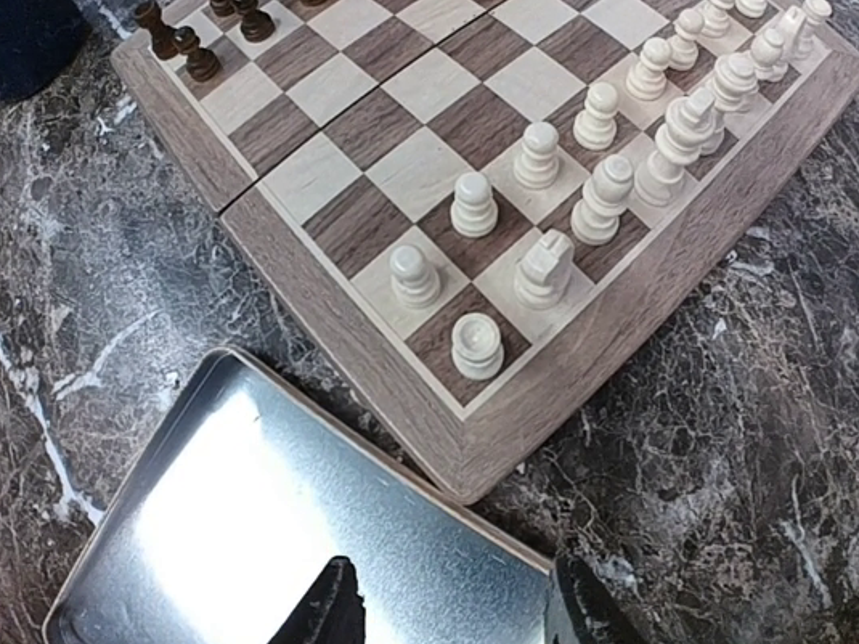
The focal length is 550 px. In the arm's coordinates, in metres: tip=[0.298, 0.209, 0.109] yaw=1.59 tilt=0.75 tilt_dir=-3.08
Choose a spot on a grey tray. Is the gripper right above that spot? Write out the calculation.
Grey tray: at (251, 487)
Going straight down, the gripper lands at: (466, 529)
Offset right in the picture ≈ -0.083 m
Offset up in the picture ≈ 0.013 m
Picture right, in the arm's axes = (cos(yaw), sin(yaw)) = (cos(1.59), sin(1.59)) = (-0.019, 1.000)
Picture up, in the arm's axes = (-sin(yaw), cos(yaw)) = (-1.000, -0.019)
Move = offset right · picture right + offset up · picture up = -0.083 · (-0.019, 1.000) + 0.013 · (-1.000, -0.019) = (-0.011, -0.083) m
New position = tip + move = (0.298, 0.209) + (-0.011, -0.083) = (0.287, 0.126) m
Length of the move = √((-0.011)² + (-0.083)²) = 0.084 m
Lined up (within 0.02 m)? 0.084 ≥ 0.02, so no
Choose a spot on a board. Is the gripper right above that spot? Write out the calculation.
Board: at (329, 140)
Going straight down, the gripper lands at: (466, 529)
Offset right in the picture ≈ -0.051 m
Offset up in the picture ≈ 0.145 m
Picture right, in the arm's axes = (cos(yaw), sin(yaw)) = (cos(1.59), sin(1.59)) = (-0.019, 1.000)
Picture up, in the arm's axes = (-sin(yaw), cos(yaw)) = (-1.000, -0.019)
Move = offset right · picture right + offset up · picture up = -0.051 · (-0.019, 1.000) + 0.145 · (-1.000, -0.019) = (-0.144, -0.054) m
New position = tip + move = (0.298, 0.209) + (-0.144, -0.054) = (0.154, 0.155) m
Length of the move = √((-0.144)² + (-0.054)²) = 0.154 m
Lined up (within 0.02 m)? 0.154 ≥ 0.02, so no
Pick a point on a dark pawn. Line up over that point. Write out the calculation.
Dark pawn: at (201, 61)
Going straight down, the gripper lands at: (466, 529)
Offset right in the picture ≈ -0.116 m
Offset up in the picture ≈ 0.190 m
Picture right, in the arm's axes = (cos(yaw), sin(yaw)) = (cos(1.59), sin(1.59)) = (-0.019, 1.000)
Picture up, in the arm's axes = (-sin(yaw), cos(yaw)) = (-1.000, -0.019)
Move = offset right · picture right + offset up · picture up = -0.116 · (-0.019, 1.000) + 0.190 · (-1.000, -0.019) = (-0.188, -0.120) m
New position = tip + move = (0.298, 0.209) + (-0.188, -0.120) = (0.110, 0.089) m
Length of the move = √((-0.188)² + (-0.120)²) = 0.223 m
Already lined up (within 0.02 m)? 0.223 ≥ 0.02, so no
